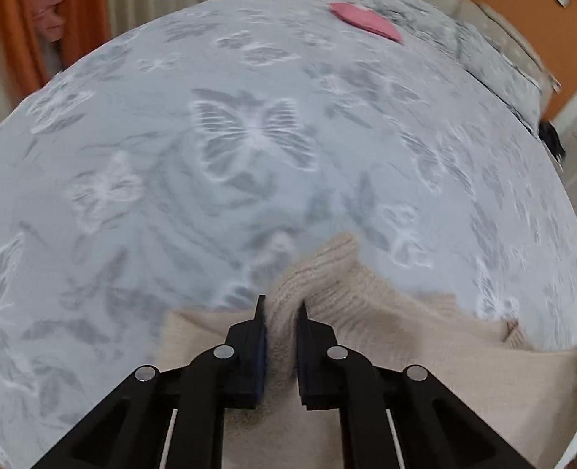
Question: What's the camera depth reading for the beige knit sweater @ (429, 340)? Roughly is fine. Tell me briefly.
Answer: 175 millimetres or so.

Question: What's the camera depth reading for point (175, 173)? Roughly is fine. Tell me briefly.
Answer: 190 millimetres or so.

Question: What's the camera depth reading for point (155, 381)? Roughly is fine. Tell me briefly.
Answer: 60 millimetres or so.

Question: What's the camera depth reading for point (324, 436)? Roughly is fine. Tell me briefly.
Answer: 125 millimetres or so.

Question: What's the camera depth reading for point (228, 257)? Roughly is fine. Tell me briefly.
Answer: 174 millimetres or so.

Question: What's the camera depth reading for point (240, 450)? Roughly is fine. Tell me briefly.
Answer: 111 millimetres or so.

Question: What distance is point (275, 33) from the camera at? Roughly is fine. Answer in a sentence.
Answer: Point (275, 33) sits about 371 millimetres away.

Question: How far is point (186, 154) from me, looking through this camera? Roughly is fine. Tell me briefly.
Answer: Estimated at 202 millimetres.

